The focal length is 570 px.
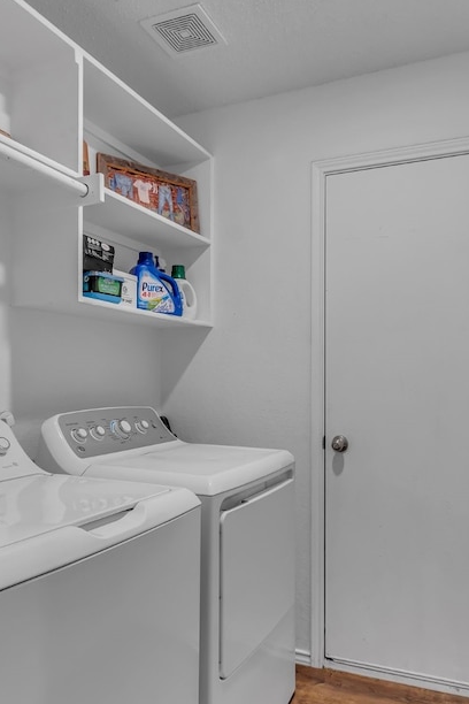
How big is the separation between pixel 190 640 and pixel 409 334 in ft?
4.56

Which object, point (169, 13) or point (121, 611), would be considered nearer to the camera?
point (121, 611)

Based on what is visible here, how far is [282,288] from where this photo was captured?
2.42 meters

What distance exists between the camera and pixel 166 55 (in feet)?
7.20

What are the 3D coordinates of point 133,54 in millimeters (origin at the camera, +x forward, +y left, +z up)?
(2182, 371, 1099)

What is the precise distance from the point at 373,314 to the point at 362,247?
272 mm

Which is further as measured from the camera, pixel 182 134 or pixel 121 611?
pixel 182 134

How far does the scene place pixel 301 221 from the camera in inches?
94.5

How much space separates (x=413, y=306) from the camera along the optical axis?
7.16ft

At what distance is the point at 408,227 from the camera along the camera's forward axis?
221 cm

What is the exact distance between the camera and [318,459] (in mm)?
2302

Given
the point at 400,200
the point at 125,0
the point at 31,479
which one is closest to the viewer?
the point at 31,479

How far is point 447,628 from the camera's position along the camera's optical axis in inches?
80.9

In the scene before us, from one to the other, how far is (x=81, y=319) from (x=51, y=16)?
1012 millimetres

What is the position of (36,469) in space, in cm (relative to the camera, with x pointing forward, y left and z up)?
(161, 56, -34)

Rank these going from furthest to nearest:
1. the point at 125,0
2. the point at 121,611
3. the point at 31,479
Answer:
the point at 125,0, the point at 31,479, the point at 121,611

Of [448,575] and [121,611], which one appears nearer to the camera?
[121,611]

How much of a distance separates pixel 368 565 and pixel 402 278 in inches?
44.8

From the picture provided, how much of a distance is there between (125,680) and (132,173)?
1.78 meters

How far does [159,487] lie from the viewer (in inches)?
53.5

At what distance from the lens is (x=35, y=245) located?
181cm

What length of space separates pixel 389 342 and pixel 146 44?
4.65ft

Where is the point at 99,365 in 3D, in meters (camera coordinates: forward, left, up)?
(2.24, 0.53, -0.06)
